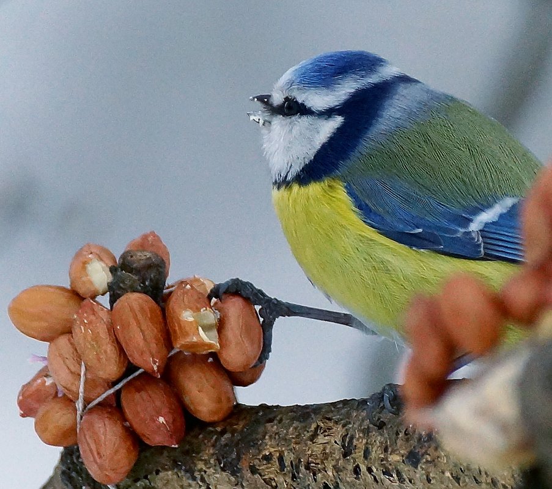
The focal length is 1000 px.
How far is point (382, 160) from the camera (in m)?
0.203
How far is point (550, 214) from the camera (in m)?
0.102
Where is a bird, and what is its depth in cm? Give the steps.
Location: (390, 182)
Endpoints: (272, 90), (507, 278)
Size in the image = √((507 - 272)² + (278 - 90)²) = 301 px
True size ≈ 6.0 cm
Depth = focal length · true size / size in the image = 1000 · 6.0 / 301 = 19.9 cm
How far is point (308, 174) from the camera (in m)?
0.204
